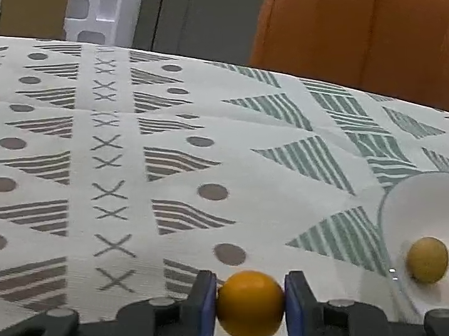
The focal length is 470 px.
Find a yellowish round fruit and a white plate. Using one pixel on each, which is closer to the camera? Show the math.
Yellowish round fruit: pixel (428, 259), depth ~ 25.1 cm
White plate: pixel (446, 199), depth ~ 30.1 cm
Depths: 25.1 < 30.1
Closer to the camera: yellowish round fruit
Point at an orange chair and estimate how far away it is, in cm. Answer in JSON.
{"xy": [374, 20], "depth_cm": 75.0}
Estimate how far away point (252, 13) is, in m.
1.62
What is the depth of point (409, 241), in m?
0.27
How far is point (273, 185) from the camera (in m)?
0.30
